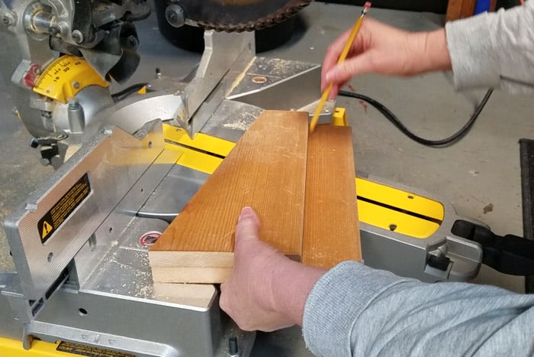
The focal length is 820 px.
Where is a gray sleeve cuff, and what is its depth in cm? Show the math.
Location: (472, 53)
Opposite edges: (464, 19), (480, 86)
Apparent size = √((480 − 464)² + (86 − 19)²) = 69 px
Actual size ≈ 8.1 cm
Distance from the camera = focal length × actual size ÷ apparent size = 820 × 8.1 ÷ 69 = 96.3 cm
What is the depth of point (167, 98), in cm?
113.7
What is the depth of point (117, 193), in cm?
100.0
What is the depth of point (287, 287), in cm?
83.2
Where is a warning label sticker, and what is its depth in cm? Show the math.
Location: (63, 208)
Opposite edges: (40, 236), (88, 176)
Apparent size = √((88 − 40)² + (236 − 176)²) = 77 px
Actual size ≈ 8.5 cm
Distance from the camera = focal length × actual size ÷ apparent size = 820 × 8.5 ÷ 77 = 90.5 cm
